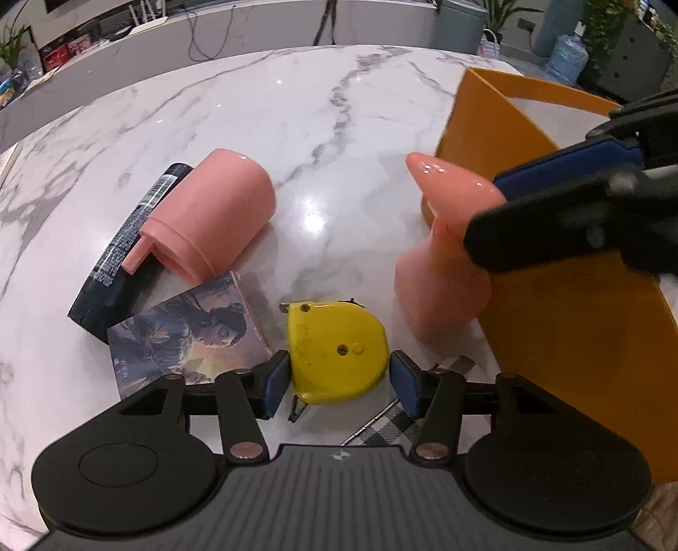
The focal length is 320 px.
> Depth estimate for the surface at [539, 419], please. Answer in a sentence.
Looking through the camera, the surface at [539, 419] is about 6.1 centimeters away.
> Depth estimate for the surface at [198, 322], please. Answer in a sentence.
Looking through the camera, the surface at [198, 322] is about 14.9 centimeters away.
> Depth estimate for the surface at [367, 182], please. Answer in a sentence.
Looking through the camera, the surface at [367, 182] is about 23.6 centimeters away.
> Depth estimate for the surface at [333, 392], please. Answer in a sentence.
Looking through the camera, the surface at [333, 392] is about 13.2 centimeters away.
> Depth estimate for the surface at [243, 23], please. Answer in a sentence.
Looking through the camera, the surface at [243, 23] is about 105.3 centimeters away.
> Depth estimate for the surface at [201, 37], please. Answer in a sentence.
Looking through the camera, the surface at [201, 37] is about 104.1 centimeters away.
